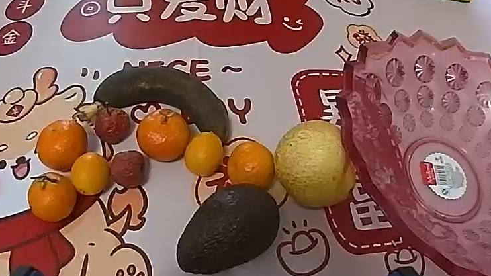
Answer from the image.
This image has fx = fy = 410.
(1) I'm curious how wide the dark avocado at [232, 228] is. Measure in cm. A rough figure will do. Tell me briefly.
Solution: 5 centimetres wide.
(2) What's the physical length of the dark avocado at [232, 228]? Measure in cm. A rough figure will do. Answer in a sentence.
Solution: I make the dark avocado at [232, 228] about 8 centimetres.
(3) which one closer to camera, the dark avocado at [232, 228] or the pink plastic fruit bowl? Tell me briefly.
Solution: The dark avocado.
